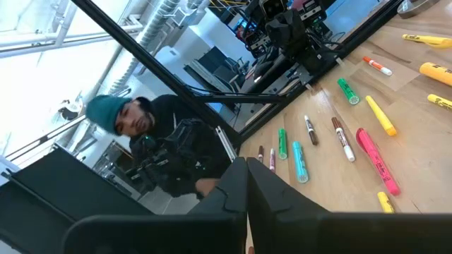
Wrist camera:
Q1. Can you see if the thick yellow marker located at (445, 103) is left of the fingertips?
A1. No.

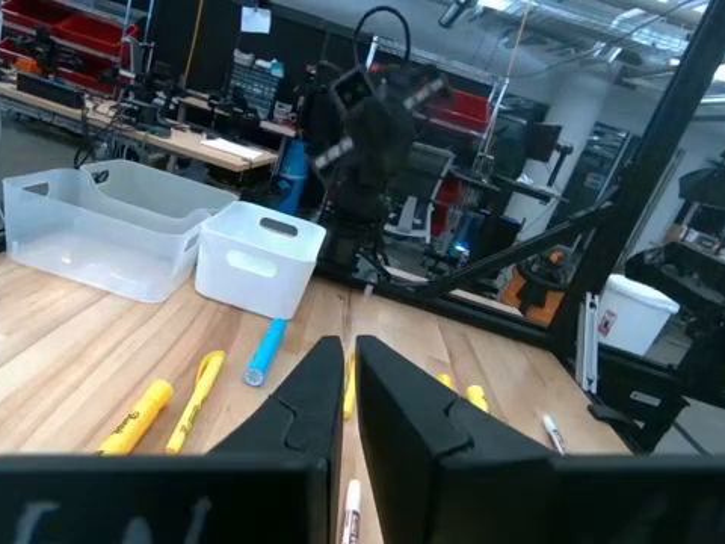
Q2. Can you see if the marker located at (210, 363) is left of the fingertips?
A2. Yes.

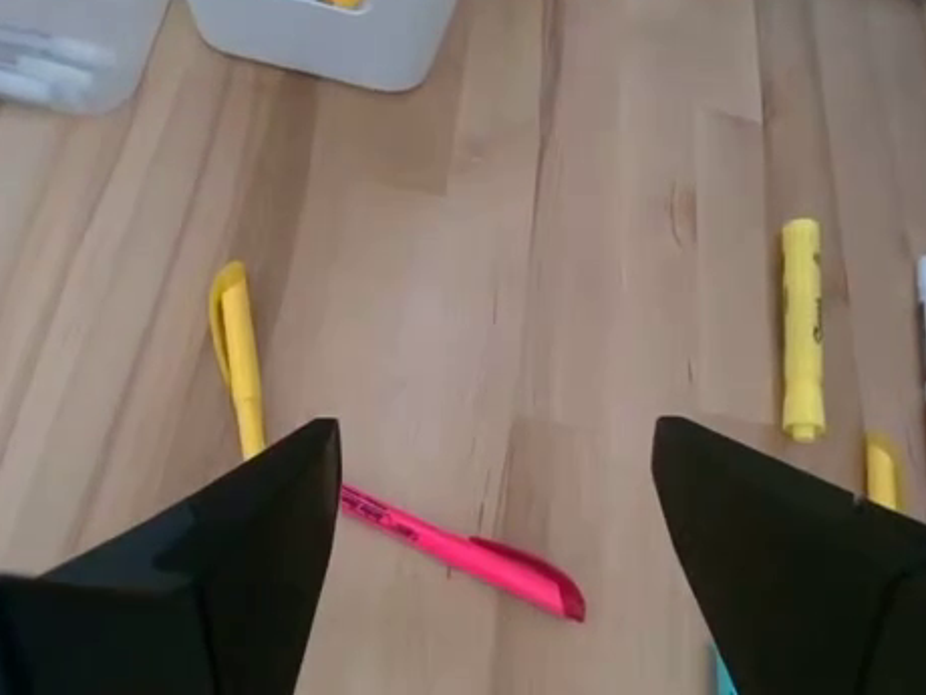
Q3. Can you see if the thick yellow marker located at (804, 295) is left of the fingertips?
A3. No.

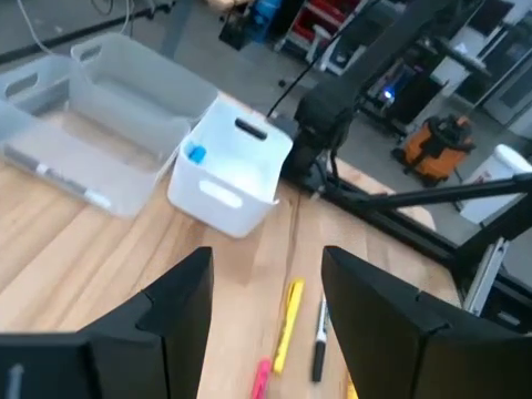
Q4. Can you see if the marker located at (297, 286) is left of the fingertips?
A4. No.

